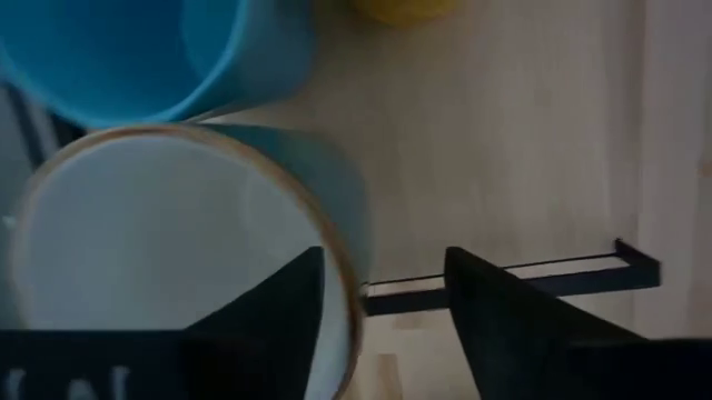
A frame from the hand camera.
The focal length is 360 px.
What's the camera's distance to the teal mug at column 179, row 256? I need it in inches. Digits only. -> 4.6
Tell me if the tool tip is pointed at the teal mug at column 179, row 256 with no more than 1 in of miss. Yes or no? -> No.
